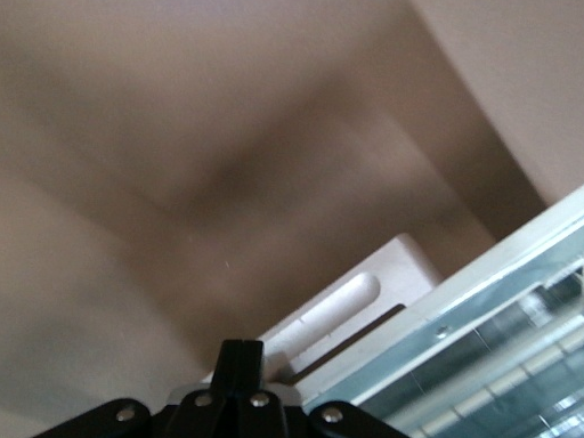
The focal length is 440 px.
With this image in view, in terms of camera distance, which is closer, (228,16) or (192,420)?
(192,420)

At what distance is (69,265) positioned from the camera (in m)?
0.204

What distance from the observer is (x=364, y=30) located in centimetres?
17.7

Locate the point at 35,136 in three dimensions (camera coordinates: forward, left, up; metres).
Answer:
(0.169, 0.102, 0.033)

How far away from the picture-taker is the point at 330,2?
16.8 cm

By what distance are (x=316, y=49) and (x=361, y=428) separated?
140mm

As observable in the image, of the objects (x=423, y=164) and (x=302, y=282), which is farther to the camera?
(x=302, y=282)

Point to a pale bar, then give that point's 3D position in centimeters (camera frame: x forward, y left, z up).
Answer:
(346,300), at (16.2, -2.0, -3.0)

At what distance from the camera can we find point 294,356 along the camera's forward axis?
0.545 feet

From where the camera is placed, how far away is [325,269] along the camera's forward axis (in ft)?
0.797

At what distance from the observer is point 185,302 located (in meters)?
0.233

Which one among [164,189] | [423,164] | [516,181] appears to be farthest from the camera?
[516,181]

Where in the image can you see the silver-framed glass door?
(500, 372)

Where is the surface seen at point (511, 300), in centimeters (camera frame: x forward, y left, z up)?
(14.0, -6.9, -2.5)

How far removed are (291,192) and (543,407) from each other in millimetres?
187

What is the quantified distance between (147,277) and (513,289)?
0.535 feet

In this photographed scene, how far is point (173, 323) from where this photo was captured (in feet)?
0.784

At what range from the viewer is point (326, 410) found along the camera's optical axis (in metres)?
0.105

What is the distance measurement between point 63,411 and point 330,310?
19.4 centimetres
